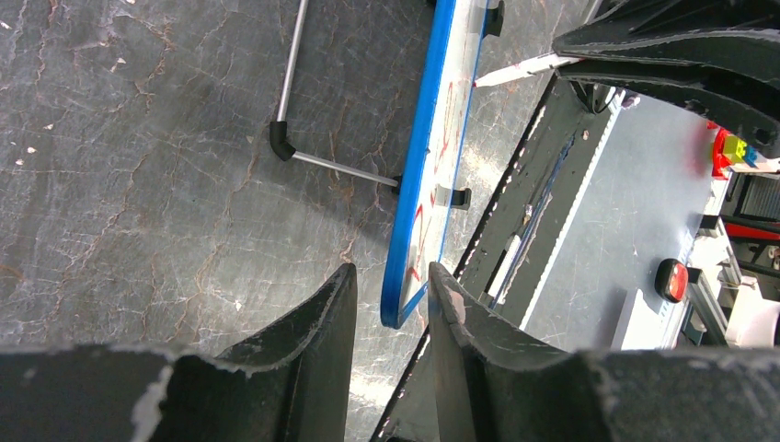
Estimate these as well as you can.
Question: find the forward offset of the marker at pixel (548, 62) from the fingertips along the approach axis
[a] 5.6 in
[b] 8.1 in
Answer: a

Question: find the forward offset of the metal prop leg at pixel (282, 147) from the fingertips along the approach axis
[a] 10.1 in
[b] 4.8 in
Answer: b

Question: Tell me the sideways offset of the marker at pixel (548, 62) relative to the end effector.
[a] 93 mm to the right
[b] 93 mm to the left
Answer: a

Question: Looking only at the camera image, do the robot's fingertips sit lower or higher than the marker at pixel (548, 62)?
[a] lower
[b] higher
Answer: a

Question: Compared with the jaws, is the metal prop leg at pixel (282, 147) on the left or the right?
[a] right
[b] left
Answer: b

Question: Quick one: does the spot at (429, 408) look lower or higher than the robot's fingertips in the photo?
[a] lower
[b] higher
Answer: a

